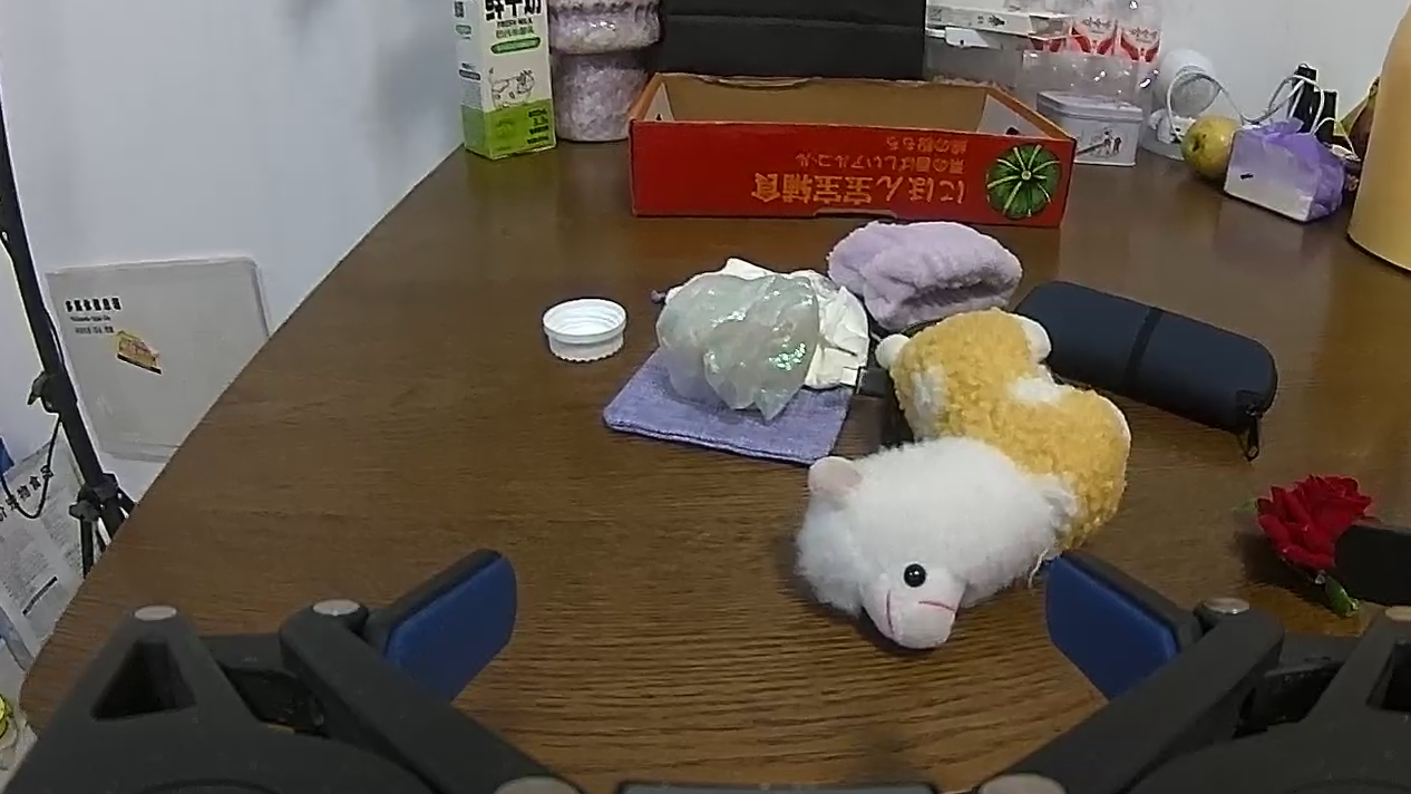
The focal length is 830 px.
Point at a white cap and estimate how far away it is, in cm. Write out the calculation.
Location: (586, 329)
Opposite edges: (543, 330), (625, 330)
Span in the image = 625 - 543 = 82 px
Actual span: about 4.1 cm
Depth = focal length * actual span / span in the image = 830 * 4.1 / 82 = 41.5 cm
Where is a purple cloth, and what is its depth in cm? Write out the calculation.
Location: (726, 418)
Opposite edges: (620, 389), (840, 431)
Span in the image = sqrt((840 - 620)^2 + (431 - 389)^2) = 224 px
Actual span: about 9.9 cm
Depth = focal length * actual span / span in the image = 830 * 9.9 / 224 = 36.7 cm
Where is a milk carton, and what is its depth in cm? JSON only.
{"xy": [503, 45], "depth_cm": 70.6}
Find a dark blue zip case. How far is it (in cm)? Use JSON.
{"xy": [1155, 357], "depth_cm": 37.2}
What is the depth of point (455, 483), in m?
0.31
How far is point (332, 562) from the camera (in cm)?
26.3
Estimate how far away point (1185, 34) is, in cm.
88.8
